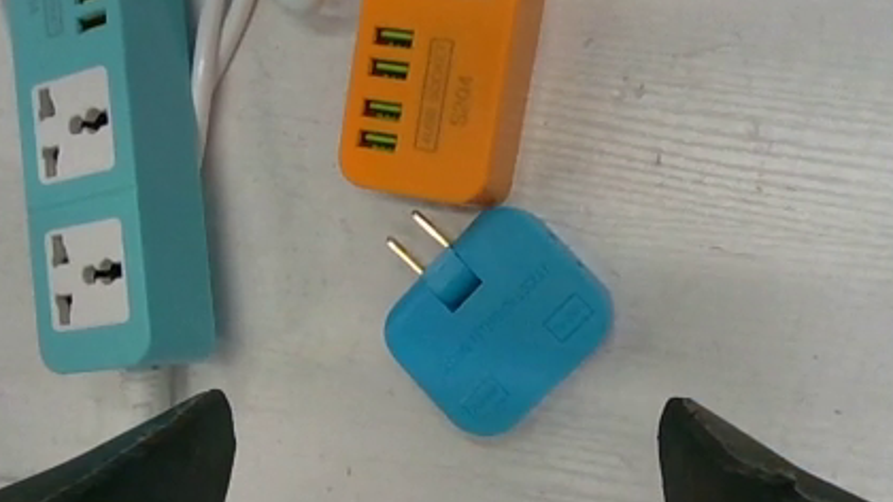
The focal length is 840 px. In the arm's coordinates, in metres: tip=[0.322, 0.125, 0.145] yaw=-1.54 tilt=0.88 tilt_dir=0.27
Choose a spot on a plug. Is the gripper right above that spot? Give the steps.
Plug: at (504, 313)
Going straight down, the gripper lands at: (562, 363)
Gap right in the picture ≈ -0.018 m
Gap up in the picture ≈ 0.016 m
Picture right, in the arm's axes = (cos(yaw), sin(yaw)) = (cos(-1.54), sin(-1.54)) = (0.031, -1.000)
Picture up, in the arm's axes = (-sin(yaw), cos(yaw)) = (1.000, 0.031)
Move = gap right · picture right + gap up · picture up = -0.018 · (0.031, -1.000) + 0.016 · (1.000, 0.031) = (0.015, 0.018) m
Goal = tip + move = (0.322, 0.125) + (0.015, 0.018) = (0.337, 0.143) m
Length of the move = √(0.015² + 0.018²) = 0.023 m
Lined up (within 0.02 m)? 0.023 ≥ 0.02, so no
